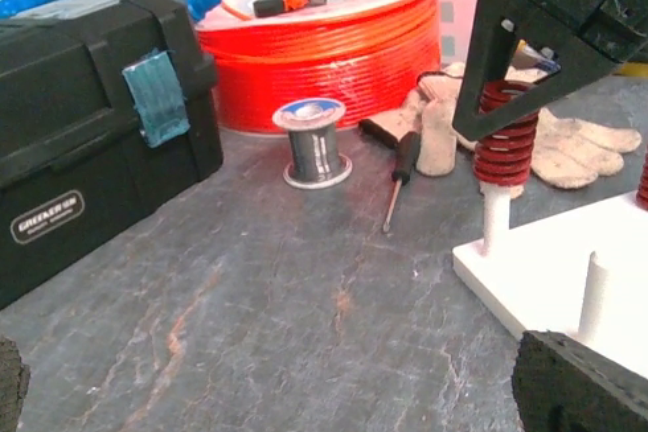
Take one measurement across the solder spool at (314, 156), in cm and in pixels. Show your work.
True span: about 8.2 cm
Edges: (307, 100), (318, 188)
Span in pixels = sqrt((318 - 307)^2 + (188 - 100)^2) = 89 px
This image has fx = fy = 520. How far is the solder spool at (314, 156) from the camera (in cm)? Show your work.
Distance from the camera = focal length * true span / span in pixels = 520 * 8.2 / 89 = 47.9 cm
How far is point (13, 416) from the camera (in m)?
0.094
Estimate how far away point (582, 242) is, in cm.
32.4
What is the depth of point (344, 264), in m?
0.371
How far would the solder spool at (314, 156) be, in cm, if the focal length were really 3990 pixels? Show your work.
Distance from the camera = focal length * true span / span in pixels = 3990 * 8.2 / 89 = 367.6 cm
